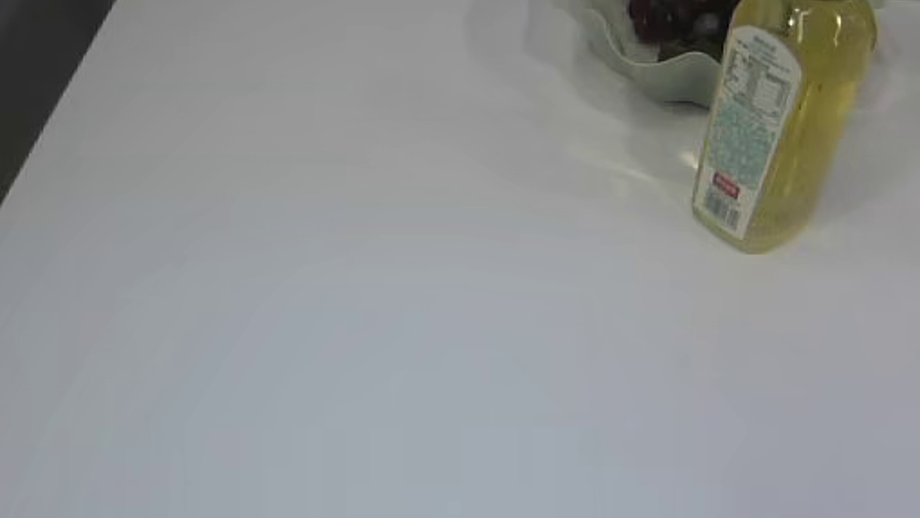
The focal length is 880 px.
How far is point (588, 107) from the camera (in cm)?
54.5
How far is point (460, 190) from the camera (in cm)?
49.1
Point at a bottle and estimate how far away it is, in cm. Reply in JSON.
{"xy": [803, 29], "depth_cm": 38.1}
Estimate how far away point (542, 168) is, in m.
0.507
